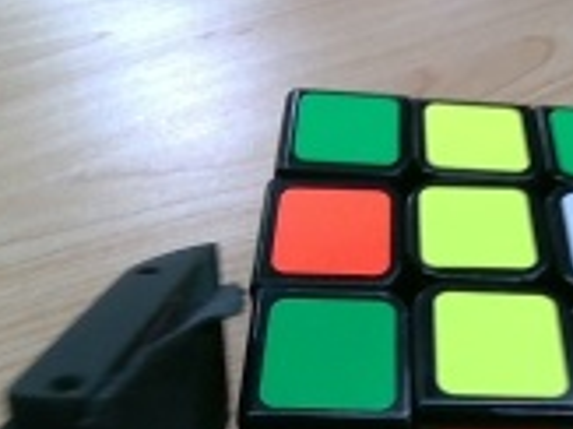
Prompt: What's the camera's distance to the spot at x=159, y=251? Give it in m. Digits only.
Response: 0.174

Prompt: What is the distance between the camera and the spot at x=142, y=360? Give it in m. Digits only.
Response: 0.073

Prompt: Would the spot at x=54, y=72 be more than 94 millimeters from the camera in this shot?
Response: yes

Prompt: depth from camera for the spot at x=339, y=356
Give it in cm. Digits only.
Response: 7.3

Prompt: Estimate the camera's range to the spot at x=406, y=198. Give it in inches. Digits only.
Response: 3.5

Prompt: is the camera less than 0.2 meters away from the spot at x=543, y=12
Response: no

